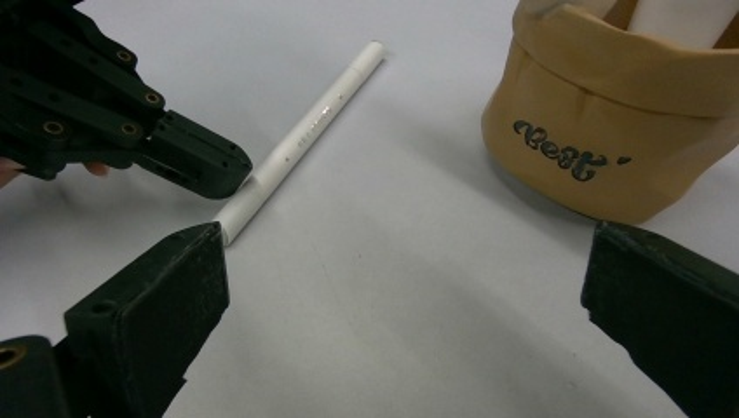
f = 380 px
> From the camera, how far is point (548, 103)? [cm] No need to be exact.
Somewhere near 12 cm.
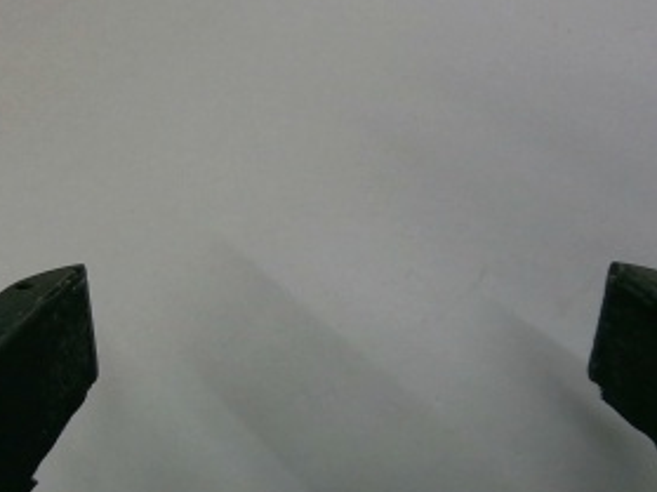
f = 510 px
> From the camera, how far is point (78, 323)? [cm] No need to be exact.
Somewhere near 8 cm.
